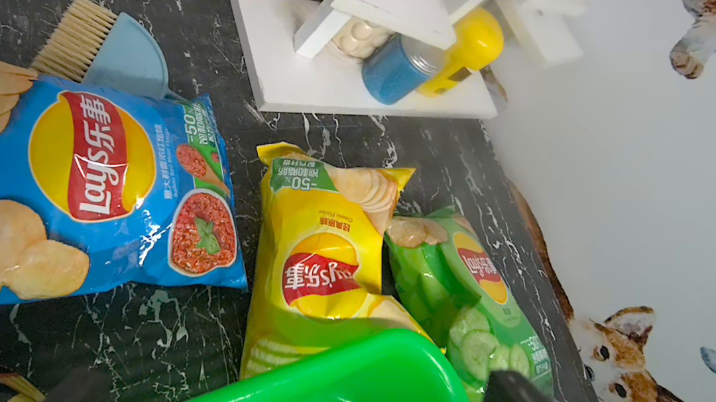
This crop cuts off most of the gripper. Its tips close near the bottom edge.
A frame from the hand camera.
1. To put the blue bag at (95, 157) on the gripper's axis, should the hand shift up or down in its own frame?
Down
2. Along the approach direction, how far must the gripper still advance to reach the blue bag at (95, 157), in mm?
180 mm
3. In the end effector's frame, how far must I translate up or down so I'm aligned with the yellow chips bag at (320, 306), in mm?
Down 169 mm
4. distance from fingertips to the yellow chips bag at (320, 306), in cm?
25.4 cm
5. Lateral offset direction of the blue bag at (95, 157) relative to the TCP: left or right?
Left
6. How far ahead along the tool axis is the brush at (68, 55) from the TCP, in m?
0.306 m
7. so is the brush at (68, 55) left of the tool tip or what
Yes
